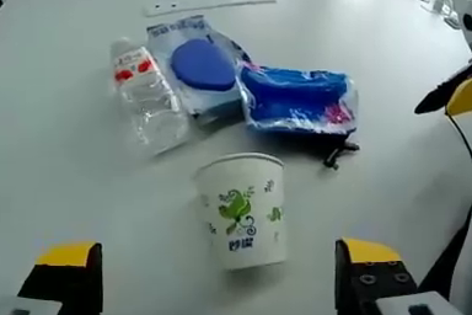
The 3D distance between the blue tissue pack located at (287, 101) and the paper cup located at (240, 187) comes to 12.5 cm.
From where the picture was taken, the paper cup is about 17.9 cm away.
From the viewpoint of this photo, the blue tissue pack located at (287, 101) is 26.6 cm away.
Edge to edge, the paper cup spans 6.1 cm.
